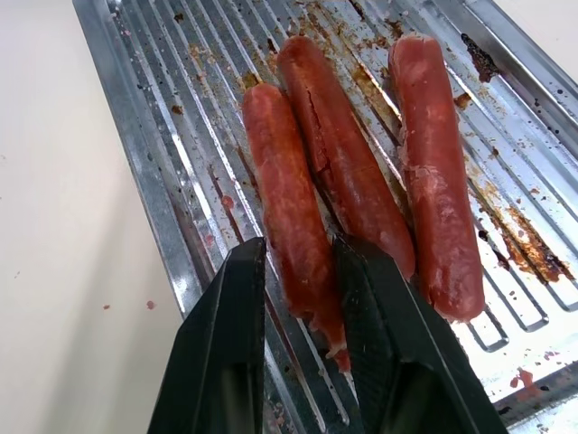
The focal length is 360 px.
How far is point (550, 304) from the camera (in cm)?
10.2
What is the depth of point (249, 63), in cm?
14.5
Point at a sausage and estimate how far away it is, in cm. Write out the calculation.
Pixel: (430, 151)
Endpoints: (406, 182), (465, 173)
Span in pixels = √((465 - 406)² + (182 - 173)²) = 60 px
Physical span ≈ 1.7 cm
Depth = focal length × physical span / span in pixels = 360 × 1.7 / 60 = 10.2 cm
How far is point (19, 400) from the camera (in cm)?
13.0
